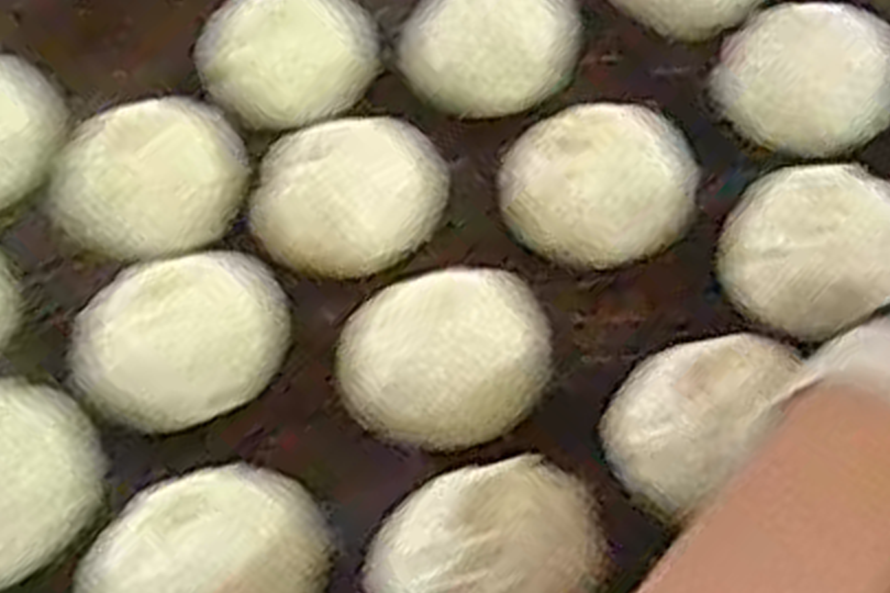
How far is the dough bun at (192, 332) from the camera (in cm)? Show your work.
Endpoints: (72, 342), (288, 342)
True size ≈ 7.9 cm
Size in the image = 288 − 72 = 216 px
Focal length ≈ 1290 px
Depth = focal length × true size / size in the image = 1290 × 7.9 / 216 = 47.2 cm
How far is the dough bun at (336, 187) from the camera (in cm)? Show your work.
Endpoints: (250, 197), (448, 197)
True size ≈ 7.9 cm
Size in the image = 448 − 250 = 198 px
Depth = focal length × true size / size in the image = 1290 × 7.9 / 198 = 51.5 cm
